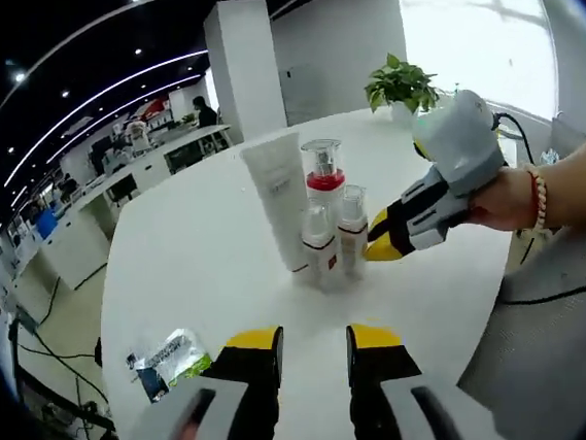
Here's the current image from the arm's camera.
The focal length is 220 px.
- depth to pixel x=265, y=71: 230 cm.
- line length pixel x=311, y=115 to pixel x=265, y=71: 105 cm.
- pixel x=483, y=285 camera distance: 20 cm.
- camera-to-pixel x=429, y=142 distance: 14 cm.
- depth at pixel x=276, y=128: 275 cm.
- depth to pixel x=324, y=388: 17 cm.
